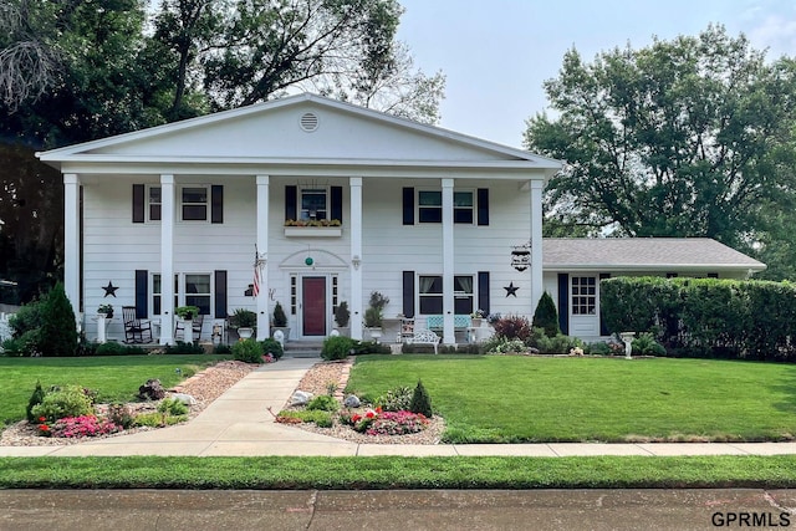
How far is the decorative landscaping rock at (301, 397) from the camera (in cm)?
1004.7
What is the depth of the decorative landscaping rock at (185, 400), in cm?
1004.7
